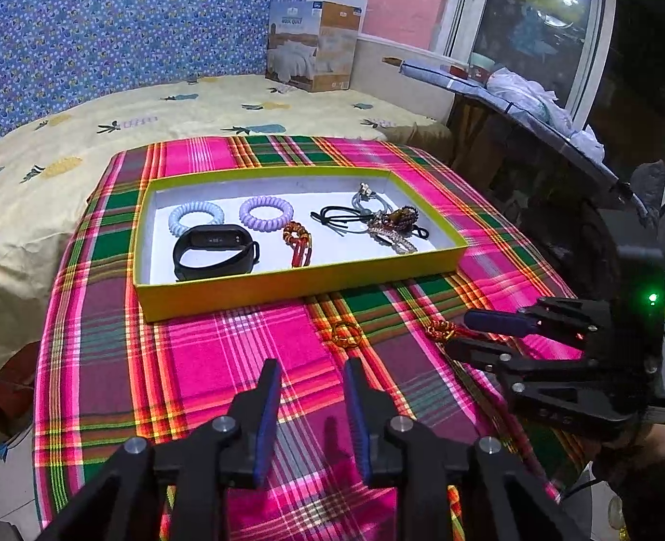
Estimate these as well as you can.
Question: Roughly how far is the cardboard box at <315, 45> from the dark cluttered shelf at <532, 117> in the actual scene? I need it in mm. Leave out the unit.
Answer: 1101

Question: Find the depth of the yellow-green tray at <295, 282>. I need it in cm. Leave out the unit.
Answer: 19.8

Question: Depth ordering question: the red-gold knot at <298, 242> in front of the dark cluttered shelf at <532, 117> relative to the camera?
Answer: yes

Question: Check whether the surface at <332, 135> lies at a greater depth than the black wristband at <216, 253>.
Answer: yes

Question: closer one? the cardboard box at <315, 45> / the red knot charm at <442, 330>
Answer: red knot charm

